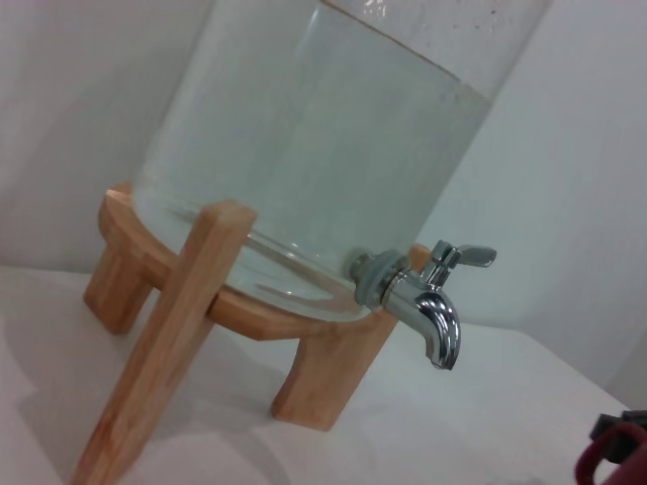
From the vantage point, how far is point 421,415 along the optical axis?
492mm

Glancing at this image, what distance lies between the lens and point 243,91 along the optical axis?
27.2 centimetres

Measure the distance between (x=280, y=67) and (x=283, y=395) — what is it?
0.208m

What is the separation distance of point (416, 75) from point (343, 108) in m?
0.033

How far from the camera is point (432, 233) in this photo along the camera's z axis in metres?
0.677

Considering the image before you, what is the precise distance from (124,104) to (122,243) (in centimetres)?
15.6

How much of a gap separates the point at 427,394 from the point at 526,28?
34.5 cm

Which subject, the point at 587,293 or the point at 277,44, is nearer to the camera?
the point at 277,44

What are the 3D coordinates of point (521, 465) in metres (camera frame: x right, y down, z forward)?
(0.164, 0.177, 0.500)

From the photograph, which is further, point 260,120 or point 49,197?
point 49,197

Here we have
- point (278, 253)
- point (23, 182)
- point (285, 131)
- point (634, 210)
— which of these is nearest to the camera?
point (285, 131)

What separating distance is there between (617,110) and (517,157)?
16.9cm

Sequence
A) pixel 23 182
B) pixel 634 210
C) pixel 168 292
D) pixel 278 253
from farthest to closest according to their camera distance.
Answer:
pixel 634 210
pixel 23 182
pixel 278 253
pixel 168 292

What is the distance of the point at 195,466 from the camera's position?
31.2cm

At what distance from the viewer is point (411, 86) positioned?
26.0 centimetres

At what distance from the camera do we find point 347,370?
38.0cm

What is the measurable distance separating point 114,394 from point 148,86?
222 millimetres

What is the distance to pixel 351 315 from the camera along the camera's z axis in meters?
0.303

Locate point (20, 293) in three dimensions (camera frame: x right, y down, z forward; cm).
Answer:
(-17.8, 2.9, 37.4)

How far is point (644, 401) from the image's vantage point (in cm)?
120.3

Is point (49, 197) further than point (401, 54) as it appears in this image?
Yes

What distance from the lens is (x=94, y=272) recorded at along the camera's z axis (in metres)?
0.400

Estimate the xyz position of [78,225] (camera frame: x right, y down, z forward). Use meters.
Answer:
(-0.160, -0.013, 0.417)
